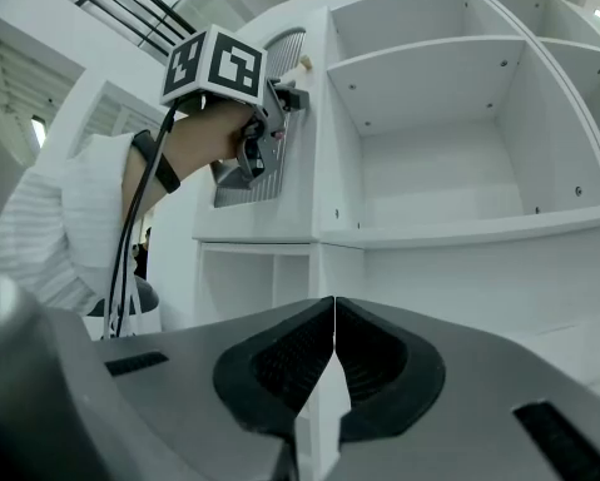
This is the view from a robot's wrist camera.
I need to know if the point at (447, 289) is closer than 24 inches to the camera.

Yes.

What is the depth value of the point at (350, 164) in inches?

13.8 inches.

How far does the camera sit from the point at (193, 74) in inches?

4.1 inches.

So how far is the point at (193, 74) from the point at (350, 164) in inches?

12.2 inches.

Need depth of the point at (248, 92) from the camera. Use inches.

5.4 inches.

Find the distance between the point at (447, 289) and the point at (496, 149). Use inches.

13.8 inches.

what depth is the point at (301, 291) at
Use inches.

19.6 inches.

